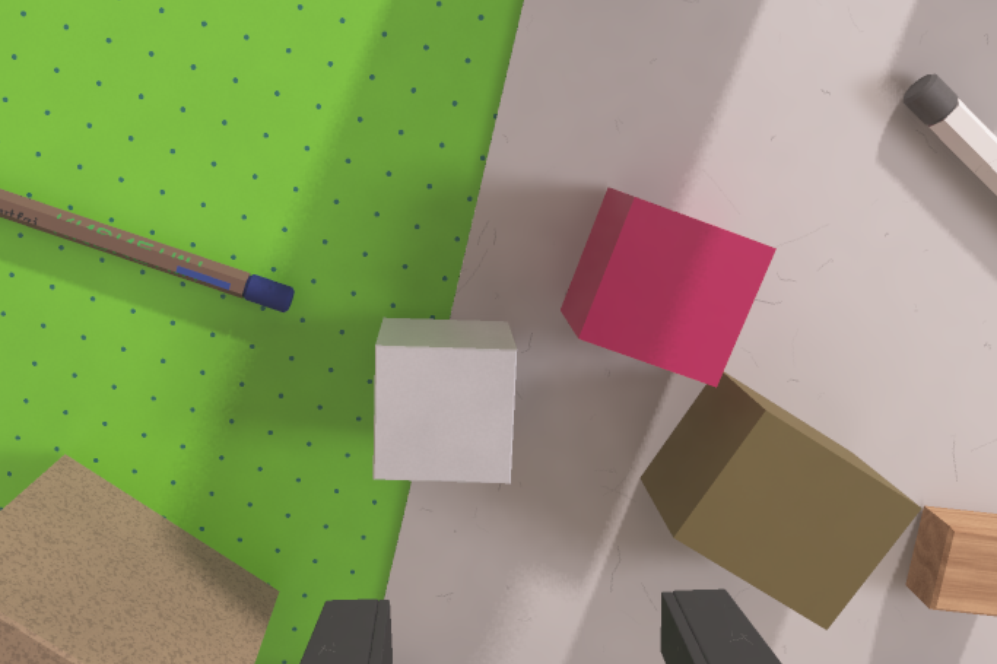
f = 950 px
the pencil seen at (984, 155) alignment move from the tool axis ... Right by 130 mm; up by 77 mm.
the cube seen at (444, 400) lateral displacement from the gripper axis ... Left by 14 mm.
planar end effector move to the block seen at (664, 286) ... Right by 40 mm; up by 45 mm.
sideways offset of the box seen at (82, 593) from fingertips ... Left by 103 mm.
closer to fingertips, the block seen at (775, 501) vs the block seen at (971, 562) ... The block seen at (775, 501).
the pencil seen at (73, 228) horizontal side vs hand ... Left.
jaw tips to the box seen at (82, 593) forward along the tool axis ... 67 mm.
